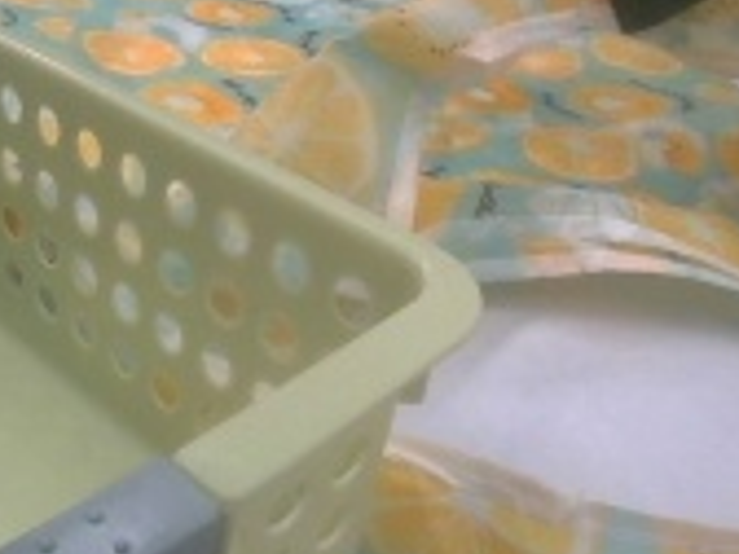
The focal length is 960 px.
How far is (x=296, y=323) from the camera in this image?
0.582 ft

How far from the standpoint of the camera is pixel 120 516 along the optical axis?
0.322 feet

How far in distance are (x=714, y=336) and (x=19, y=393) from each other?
8.09 inches

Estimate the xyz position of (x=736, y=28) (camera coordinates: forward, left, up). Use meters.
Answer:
(0.330, -0.120, 0.082)

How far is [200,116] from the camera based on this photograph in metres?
0.380

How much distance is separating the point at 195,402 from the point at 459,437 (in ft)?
0.243

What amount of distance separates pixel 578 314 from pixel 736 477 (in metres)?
0.071

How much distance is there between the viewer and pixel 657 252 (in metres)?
0.316

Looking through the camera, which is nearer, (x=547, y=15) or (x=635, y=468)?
(x=635, y=468)

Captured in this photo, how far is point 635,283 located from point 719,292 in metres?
0.028

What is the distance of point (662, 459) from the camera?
25.1cm

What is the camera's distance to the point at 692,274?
0.312m

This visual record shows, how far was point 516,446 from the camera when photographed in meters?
0.246

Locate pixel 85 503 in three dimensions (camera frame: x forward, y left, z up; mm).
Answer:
(99, 30, -24)

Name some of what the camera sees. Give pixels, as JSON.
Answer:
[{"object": "bag", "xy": [578, 112]}]

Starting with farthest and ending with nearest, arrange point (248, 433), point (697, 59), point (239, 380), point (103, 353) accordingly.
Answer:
1. point (697, 59)
2. point (103, 353)
3. point (239, 380)
4. point (248, 433)

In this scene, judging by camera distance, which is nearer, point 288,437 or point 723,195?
point 288,437

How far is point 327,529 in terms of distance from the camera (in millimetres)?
166
